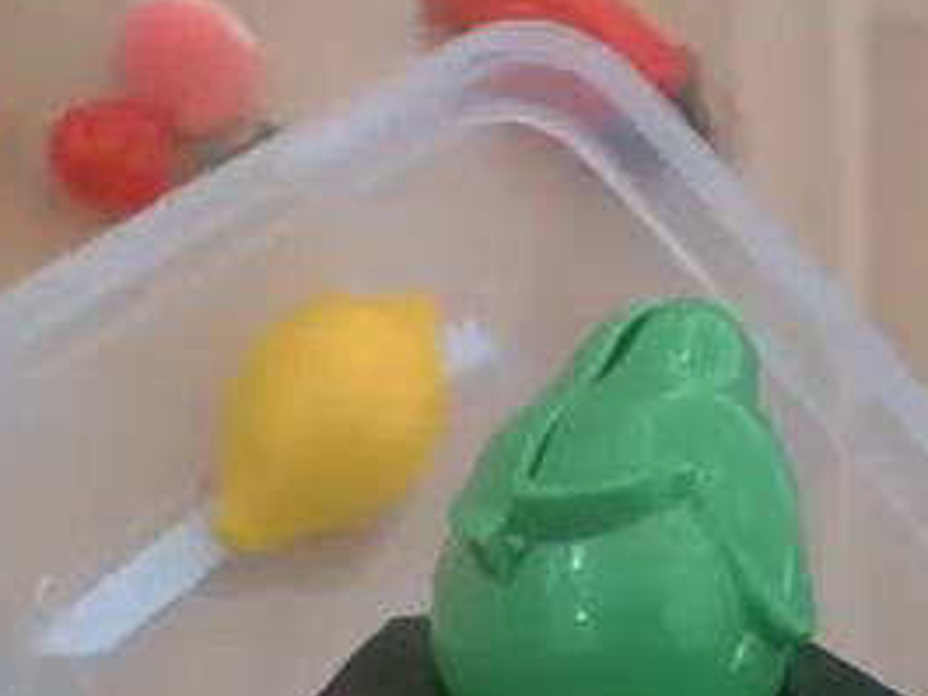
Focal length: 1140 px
Prompt: Using a camera frame where z increases straight out from the lens, is the z value of the glossy green toy vegetable at column 621, row 596 smaller than that of the lemon at column 334, row 414?
Response: yes

Prompt: If the picture were gradually cropped from its right side, which of the glossy green toy vegetable at column 621, row 596 or the lemon at column 334, row 414 would survive longer?
Response: the lemon

Prompt: For which would a laser rangefinder at the camera measure a longer light flight time: the lemon at column 334, row 414 or the glossy green toy vegetable at column 621, row 596?
Response: the lemon

Prompt: The glossy green toy vegetable at column 621, row 596 would linger in the frame longest under a pan in which direction, right or left?
Response: right

